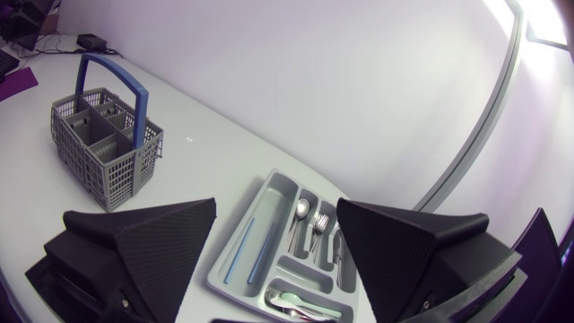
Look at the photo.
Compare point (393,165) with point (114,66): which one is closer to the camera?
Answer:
Point (114,66).
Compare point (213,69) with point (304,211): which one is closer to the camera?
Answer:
Point (304,211).
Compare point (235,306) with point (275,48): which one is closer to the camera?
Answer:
Point (235,306).
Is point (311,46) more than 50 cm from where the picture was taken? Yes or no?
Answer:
Yes.
